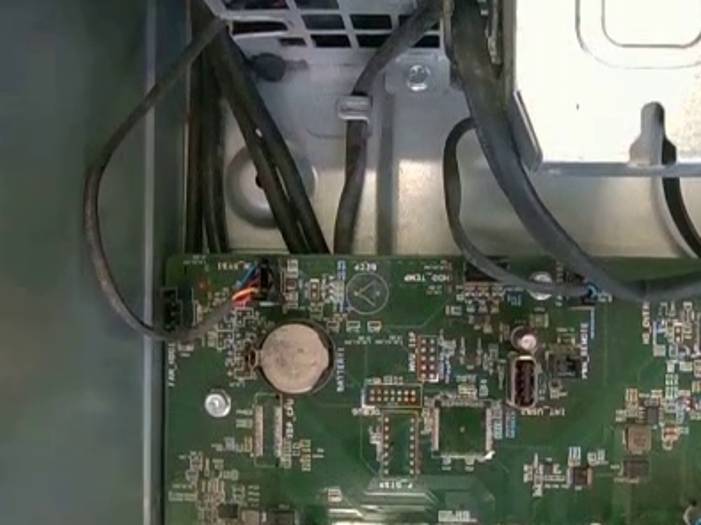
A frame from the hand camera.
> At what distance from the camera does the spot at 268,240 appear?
The camera is 22.9 cm from the spot at 268,240.
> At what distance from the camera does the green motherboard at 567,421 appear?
The camera is 19.7 cm from the green motherboard at 567,421.
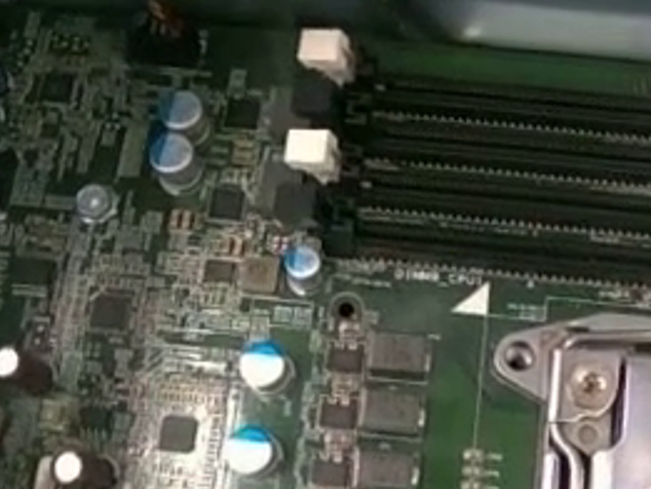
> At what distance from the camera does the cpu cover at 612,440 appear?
The camera is 16.5 cm from the cpu cover at 612,440.
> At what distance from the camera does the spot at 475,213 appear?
The camera is 18.4 cm from the spot at 475,213.
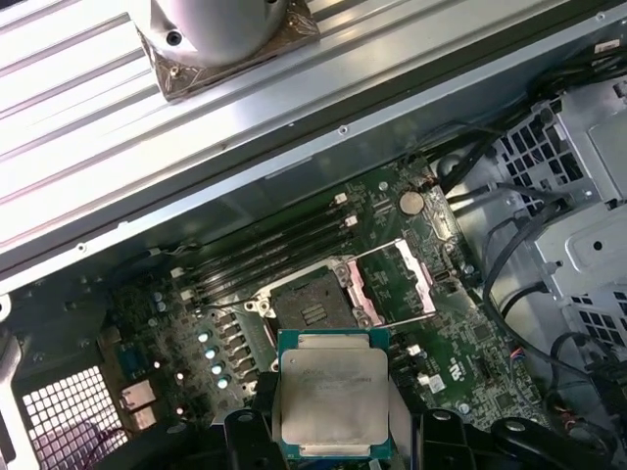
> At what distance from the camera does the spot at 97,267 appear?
The camera is 26.1 cm from the spot at 97,267.
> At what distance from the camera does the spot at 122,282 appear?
The camera is 33.0 cm from the spot at 122,282.
